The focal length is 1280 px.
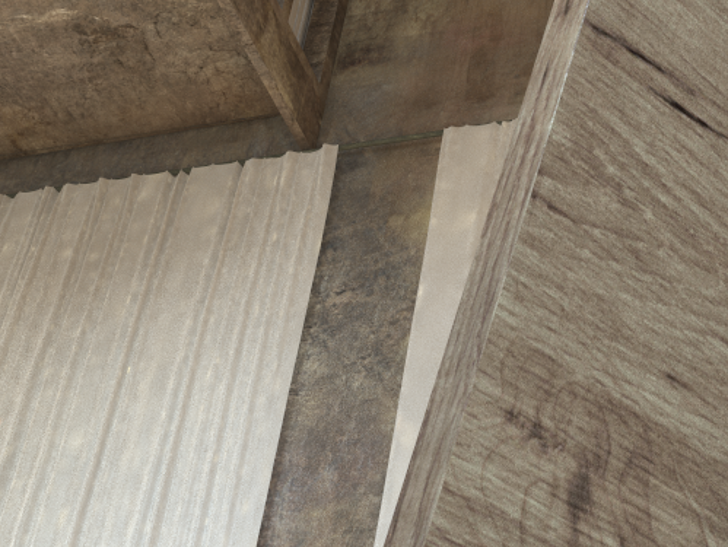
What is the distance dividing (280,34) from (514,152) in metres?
11.2

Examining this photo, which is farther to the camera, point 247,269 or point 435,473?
point 247,269

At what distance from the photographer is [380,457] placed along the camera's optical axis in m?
9.51

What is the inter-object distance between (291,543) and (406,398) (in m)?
1.37

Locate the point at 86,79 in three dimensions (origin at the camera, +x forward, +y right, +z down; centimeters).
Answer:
(1240, -260, -180)

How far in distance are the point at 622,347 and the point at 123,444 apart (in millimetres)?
10119

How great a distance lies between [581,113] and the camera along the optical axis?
49 centimetres

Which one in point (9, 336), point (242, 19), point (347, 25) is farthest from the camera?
point (347, 25)

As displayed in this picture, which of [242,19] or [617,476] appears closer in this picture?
[617,476]

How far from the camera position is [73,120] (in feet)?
42.3

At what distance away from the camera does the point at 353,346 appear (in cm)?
1027

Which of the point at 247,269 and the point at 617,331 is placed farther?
the point at 247,269

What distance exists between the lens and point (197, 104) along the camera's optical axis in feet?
40.8

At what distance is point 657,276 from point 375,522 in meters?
8.85

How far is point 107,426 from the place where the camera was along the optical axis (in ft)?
34.2

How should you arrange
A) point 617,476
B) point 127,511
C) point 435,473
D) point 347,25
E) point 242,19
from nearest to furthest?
point 435,473 < point 617,476 < point 127,511 < point 242,19 < point 347,25

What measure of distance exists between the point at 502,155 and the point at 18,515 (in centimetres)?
493

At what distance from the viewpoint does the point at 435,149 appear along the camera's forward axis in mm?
11339

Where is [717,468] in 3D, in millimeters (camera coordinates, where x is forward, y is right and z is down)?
(496, 139, 77)

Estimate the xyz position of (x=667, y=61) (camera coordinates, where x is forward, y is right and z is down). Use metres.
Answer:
(0.52, 0.12, -0.08)

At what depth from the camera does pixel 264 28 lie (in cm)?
1116

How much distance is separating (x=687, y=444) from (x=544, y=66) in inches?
6.1

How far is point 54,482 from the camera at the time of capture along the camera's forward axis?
33.6ft
